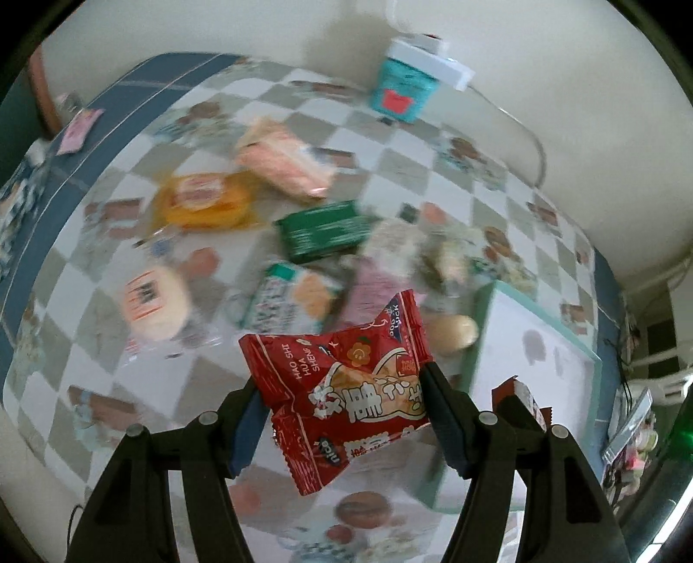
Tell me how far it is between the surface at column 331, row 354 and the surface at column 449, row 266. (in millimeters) About 184 millimeters.
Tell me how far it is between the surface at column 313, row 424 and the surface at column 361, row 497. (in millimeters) About 159 millimeters.
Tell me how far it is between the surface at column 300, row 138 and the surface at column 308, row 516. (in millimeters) About 397 millimeters.
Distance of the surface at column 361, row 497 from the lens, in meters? About 0.184 meters.
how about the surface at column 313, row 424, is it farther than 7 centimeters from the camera Yes.
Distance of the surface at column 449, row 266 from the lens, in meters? About 0.242 meters.
